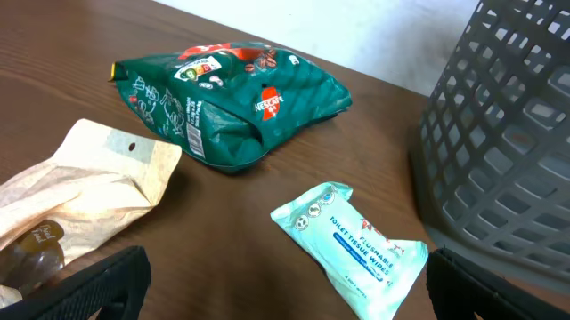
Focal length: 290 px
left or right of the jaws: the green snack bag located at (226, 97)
Left.

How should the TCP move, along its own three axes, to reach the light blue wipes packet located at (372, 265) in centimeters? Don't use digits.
Seven centimetres to the right, ten centimetres down, nine centimetres forward.

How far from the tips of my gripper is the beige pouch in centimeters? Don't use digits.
Seventeen centimetres.

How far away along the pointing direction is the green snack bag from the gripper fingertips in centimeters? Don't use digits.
Twenty centimetres.

